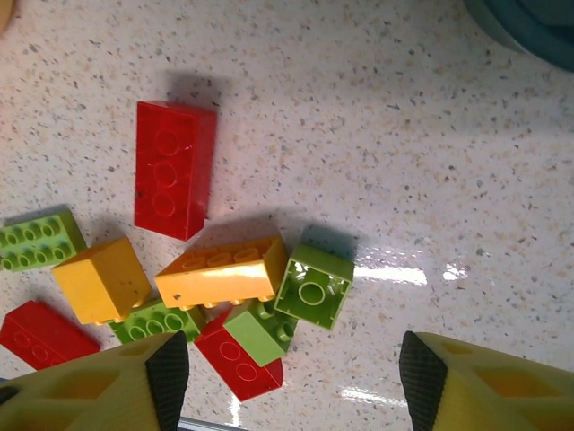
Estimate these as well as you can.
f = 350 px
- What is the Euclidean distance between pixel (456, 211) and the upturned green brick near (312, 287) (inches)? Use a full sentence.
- distance from pixel (456, 211) to the upturned green brick near (312, 287) is roughly 3.1 inches
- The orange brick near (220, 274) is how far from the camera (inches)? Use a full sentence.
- The camera's distance to the orange brick near (220, 274) comes out to 6.7 inches.
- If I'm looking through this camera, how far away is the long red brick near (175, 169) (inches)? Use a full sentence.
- Relative to the camera, the long red brick near (175, 169) sits at a depth of 6.6 inches.
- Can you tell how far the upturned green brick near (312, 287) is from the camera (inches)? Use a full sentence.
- The upturned green brick near (312, 287) has a depth from the camera of 7.1 inches.
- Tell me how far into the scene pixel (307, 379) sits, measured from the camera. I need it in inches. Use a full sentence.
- Judging by eye, pixel (307, 379) is 8.7 inches from the camera.
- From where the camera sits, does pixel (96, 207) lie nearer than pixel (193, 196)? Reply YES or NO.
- NO
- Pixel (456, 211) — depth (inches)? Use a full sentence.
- Pixel (456, 211) sits 6.5 inches from the camera.
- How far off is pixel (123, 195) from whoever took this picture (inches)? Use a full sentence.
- The camera is separated from pixel (123, 195) by 8.2 inches.
